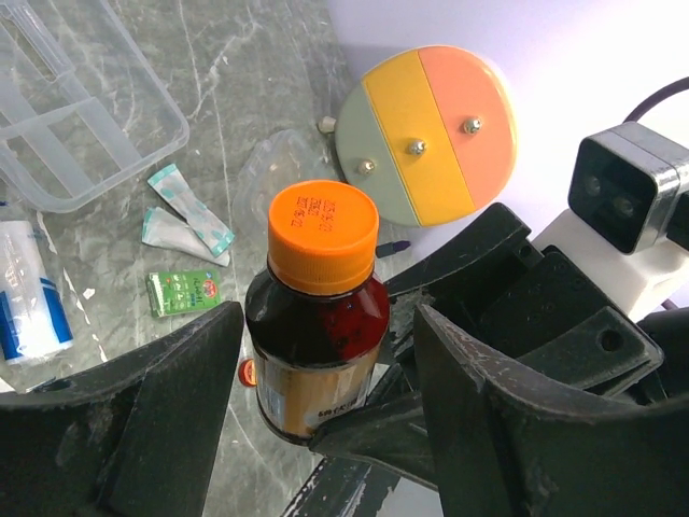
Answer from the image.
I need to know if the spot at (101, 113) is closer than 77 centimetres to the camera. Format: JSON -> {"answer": true}
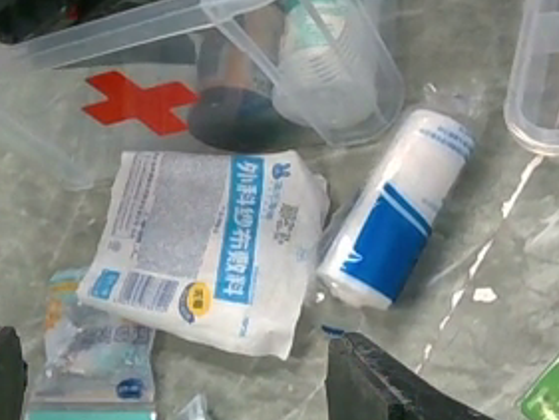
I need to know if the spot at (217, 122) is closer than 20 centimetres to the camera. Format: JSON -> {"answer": false}
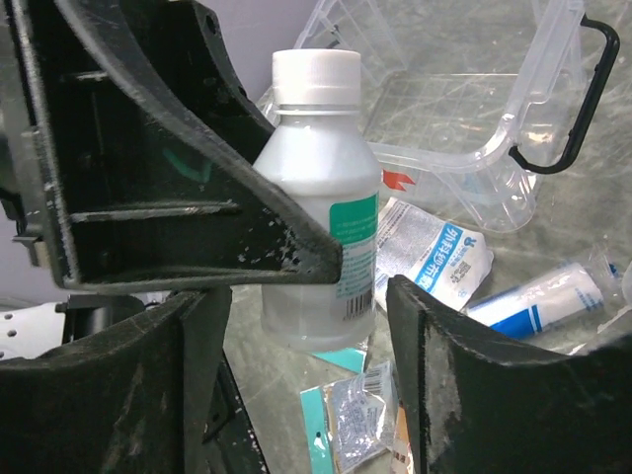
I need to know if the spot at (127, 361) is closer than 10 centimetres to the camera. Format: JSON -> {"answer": true}
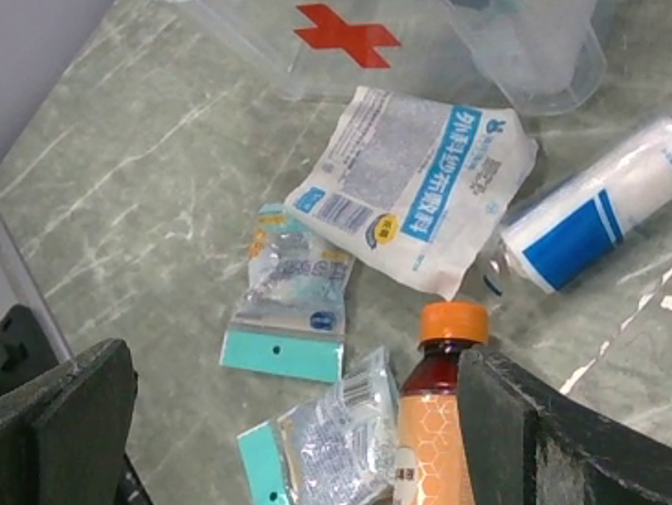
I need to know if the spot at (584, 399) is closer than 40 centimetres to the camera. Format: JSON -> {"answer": true}
